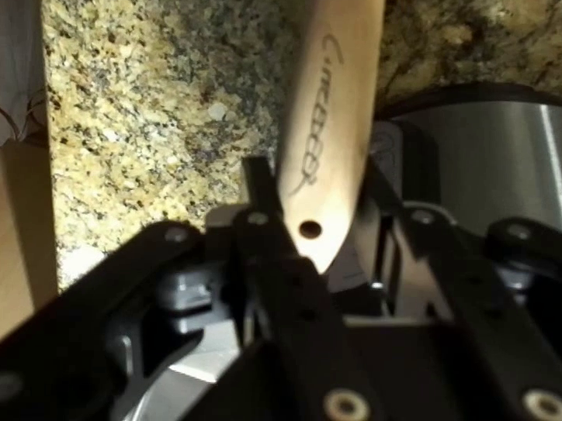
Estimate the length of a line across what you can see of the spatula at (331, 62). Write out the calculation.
Actual size ≈ 2.1 cm
Edges: (300, 57), (377, 70)
Size in the image = √((377 - 300)² + (70 - 57)²) = 78 px
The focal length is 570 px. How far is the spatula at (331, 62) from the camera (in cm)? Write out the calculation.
Distance from the camera = focal length × actual size / size in the image = 570 × 2.1 / 78 = 15.3 cm
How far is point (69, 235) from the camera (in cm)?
54.2
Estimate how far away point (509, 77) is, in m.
0.325
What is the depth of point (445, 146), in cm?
27.4
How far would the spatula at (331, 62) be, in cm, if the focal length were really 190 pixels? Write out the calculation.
Distance from the camera = focal length × actual size / size in the image = 190 × 2.1 / 78 = 5.1 cm
